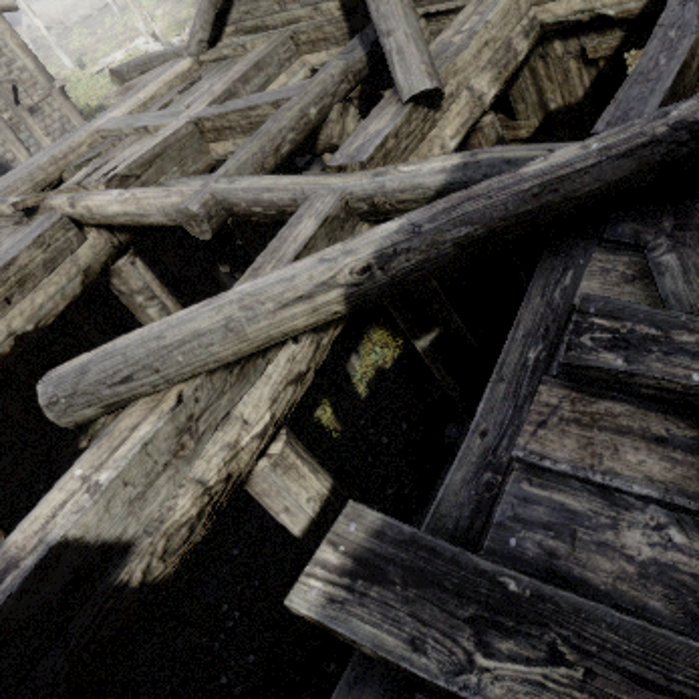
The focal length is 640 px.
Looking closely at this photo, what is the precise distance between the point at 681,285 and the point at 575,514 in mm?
1408

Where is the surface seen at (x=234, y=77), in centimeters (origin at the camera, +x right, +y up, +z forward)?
(-161, 397, 956)

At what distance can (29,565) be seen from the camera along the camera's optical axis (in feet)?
12.7

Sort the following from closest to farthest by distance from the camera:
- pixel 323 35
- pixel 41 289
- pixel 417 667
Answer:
pixel 417 667 → pixel 41 289 → pixel 323 35

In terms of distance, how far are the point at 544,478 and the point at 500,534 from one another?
32 cm

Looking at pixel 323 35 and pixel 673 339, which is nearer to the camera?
pixel 673 339

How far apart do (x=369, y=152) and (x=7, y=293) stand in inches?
171

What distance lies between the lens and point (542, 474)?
279 cm

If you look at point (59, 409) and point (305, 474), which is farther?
point (305, 474)

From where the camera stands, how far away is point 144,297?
29.0 ft

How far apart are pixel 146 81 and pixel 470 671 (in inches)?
455

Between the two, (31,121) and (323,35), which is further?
(31,121)

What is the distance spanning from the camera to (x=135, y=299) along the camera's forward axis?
8852mm

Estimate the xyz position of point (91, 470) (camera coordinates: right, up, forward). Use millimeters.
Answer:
(-1534, -726, 4270)

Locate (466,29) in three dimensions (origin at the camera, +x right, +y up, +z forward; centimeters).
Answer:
(136, 368, 712)

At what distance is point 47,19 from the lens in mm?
58016

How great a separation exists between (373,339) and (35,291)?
6.21 m

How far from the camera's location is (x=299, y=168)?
527 inches

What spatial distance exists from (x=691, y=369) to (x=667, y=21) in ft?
14.2

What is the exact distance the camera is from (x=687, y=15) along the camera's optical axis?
5.38 m

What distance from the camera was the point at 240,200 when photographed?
6.46 meters

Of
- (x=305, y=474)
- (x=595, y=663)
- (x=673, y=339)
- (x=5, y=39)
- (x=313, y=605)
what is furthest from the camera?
(x=5, y=39)

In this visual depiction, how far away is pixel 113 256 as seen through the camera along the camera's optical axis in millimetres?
8484
